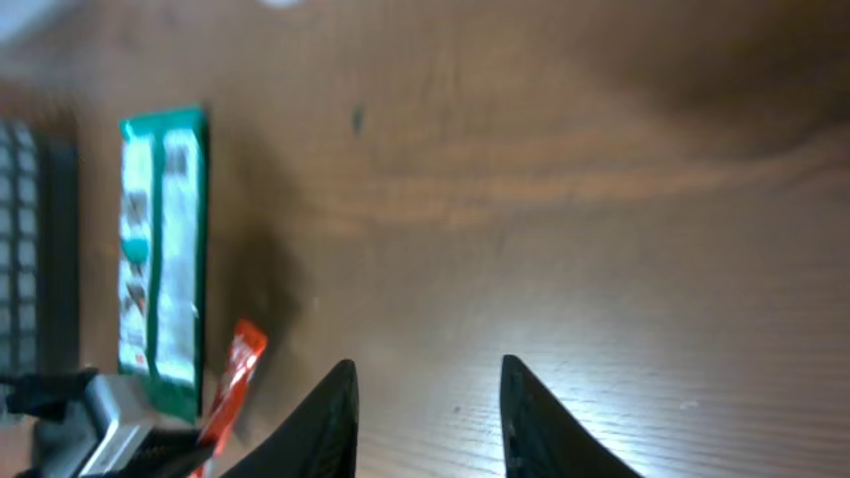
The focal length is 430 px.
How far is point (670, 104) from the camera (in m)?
0.22
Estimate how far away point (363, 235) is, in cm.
31.8
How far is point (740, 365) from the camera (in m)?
0.21
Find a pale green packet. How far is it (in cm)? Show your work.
Position in the image: (164, 166)
Endpoints: (161, 410), (164, 113)
Apparent span = sqrt((164 - 161)^2 + (410 - 113)^2) = 297 px
Real span ≈ 29.8 cm
Depth = focal length * real span / apparent span = 430 * 29.8 / 297 = 43.1 cm
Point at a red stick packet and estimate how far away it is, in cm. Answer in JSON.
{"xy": [249, 339], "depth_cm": 35.1}
